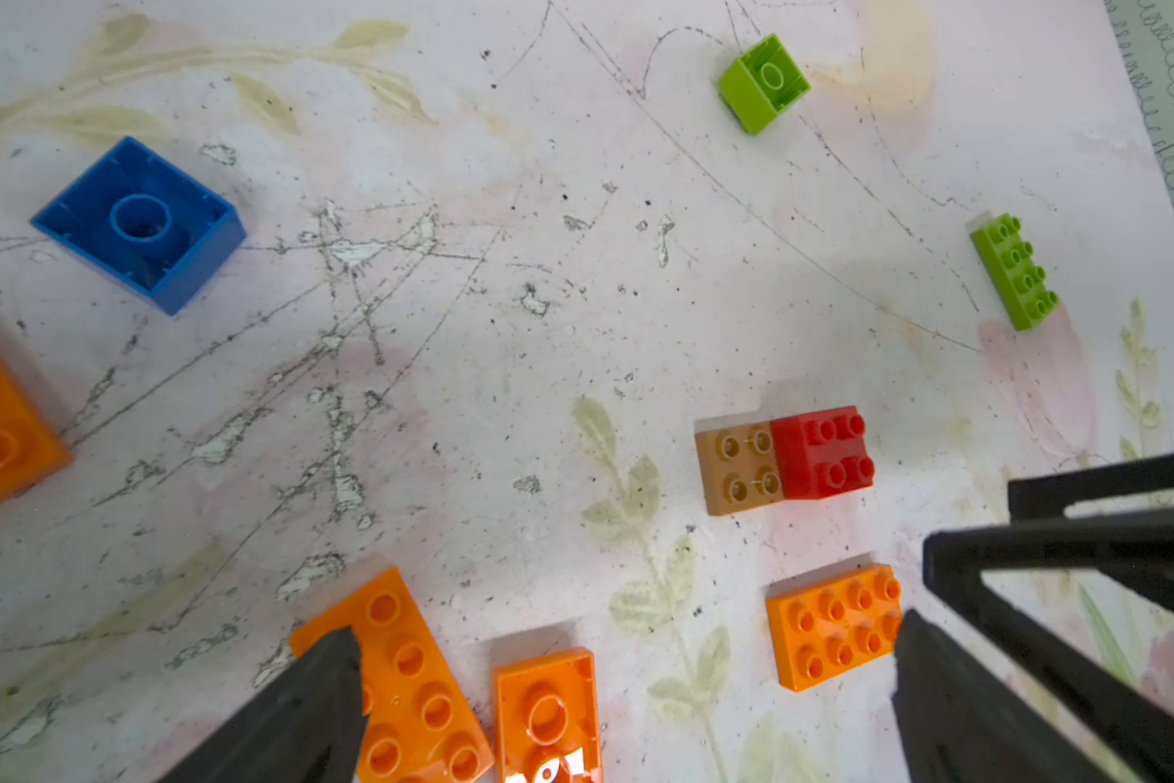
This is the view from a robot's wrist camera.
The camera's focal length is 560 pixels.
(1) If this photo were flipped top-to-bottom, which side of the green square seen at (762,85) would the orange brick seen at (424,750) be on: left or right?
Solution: Left.
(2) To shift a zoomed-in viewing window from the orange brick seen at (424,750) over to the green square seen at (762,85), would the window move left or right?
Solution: Right.
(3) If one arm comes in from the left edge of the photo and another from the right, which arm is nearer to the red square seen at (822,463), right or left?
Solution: Right.
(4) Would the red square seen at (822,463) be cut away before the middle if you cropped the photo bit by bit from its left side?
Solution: No.
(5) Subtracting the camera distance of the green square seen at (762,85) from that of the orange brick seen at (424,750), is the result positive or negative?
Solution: Negative.
